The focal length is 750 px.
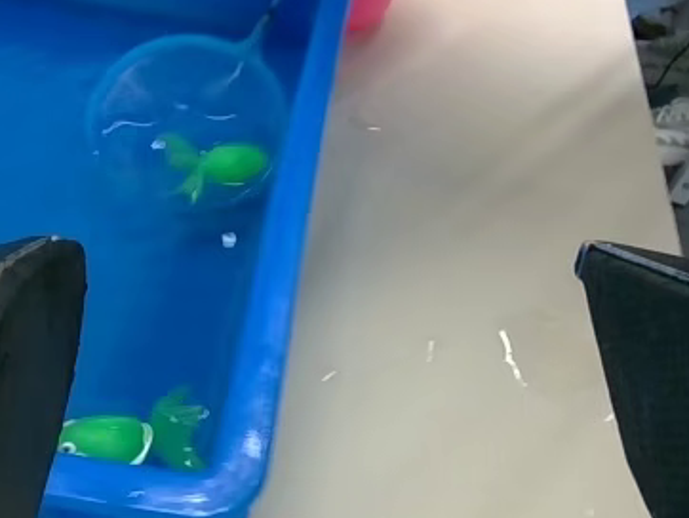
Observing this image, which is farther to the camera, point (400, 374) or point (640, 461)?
point (400, 374)

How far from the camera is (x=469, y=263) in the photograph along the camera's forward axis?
0.301 meters

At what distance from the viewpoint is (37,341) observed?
0.249ft

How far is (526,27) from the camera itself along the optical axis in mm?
447

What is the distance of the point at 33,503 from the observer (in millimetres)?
73

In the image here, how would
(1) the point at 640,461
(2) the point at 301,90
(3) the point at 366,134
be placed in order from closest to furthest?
(1) the point at 640,461 → (2) the point at 301,90 → (3) the point at 366,134

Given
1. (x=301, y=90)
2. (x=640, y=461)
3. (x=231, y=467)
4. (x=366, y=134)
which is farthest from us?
(x=366, y=134)

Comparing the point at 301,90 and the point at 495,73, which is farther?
the point at 495,73

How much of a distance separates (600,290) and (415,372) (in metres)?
0.162

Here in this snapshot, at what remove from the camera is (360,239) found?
294 mm

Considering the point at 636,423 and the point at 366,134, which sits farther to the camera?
the point at 366,134

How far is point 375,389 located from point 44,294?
177 millimetres

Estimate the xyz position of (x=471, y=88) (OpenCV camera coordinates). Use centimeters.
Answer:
(6.3, -8.6, 39.2)

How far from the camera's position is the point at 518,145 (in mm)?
365

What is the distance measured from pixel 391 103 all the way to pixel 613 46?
0.160 m

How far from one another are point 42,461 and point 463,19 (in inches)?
16.04

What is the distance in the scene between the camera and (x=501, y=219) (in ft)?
1.069

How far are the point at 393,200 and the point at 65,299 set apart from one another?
236mm

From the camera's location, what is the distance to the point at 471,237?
313 mm

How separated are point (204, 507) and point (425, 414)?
12.3cm

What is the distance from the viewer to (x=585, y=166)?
1.191 feet

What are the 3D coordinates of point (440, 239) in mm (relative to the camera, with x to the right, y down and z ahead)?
(38, -8, 307)

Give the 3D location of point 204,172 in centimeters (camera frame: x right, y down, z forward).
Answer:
(-4.9, -3.0, 26.1)
